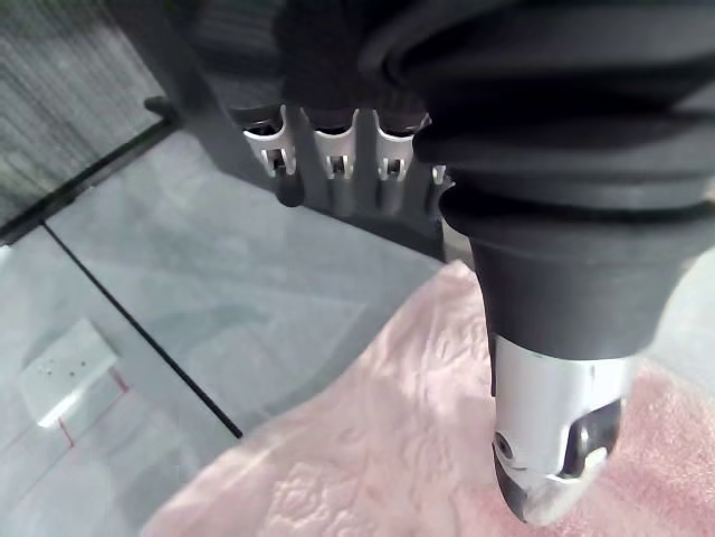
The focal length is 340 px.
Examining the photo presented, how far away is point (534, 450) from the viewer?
8.3 cm

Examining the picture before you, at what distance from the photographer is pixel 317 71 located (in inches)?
3.11

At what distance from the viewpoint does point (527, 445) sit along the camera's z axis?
84mm

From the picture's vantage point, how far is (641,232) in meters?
0.051

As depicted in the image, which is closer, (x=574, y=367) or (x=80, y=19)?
(x=574, y=367)

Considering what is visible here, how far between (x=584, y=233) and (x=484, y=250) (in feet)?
0.069

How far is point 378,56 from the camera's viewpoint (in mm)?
64

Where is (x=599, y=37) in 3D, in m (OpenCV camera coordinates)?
(0.027, -0.029, 0.040)

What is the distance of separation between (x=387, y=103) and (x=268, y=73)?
30mm

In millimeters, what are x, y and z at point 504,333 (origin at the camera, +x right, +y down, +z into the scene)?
(31, 12, 78)

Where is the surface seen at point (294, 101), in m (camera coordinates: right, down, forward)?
(-0.021, -0.049, 0.093)

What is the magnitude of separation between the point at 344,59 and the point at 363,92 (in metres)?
0.011

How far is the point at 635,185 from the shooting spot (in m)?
0.048

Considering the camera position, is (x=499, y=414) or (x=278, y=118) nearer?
(x=499, y=414)

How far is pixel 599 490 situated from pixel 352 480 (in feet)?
0.452

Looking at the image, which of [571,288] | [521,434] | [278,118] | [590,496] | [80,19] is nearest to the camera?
[571,288]

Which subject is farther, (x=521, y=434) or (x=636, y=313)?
(x=521, y=434)

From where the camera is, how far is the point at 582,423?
0.247ft

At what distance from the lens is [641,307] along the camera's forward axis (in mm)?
62

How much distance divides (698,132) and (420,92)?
0.042m

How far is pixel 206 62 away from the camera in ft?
0.263

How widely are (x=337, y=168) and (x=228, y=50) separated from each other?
80mm

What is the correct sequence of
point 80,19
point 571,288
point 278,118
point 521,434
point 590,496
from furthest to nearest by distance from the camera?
point 80,19
point 590,496
point 278,118
point 521,434
point 571,288
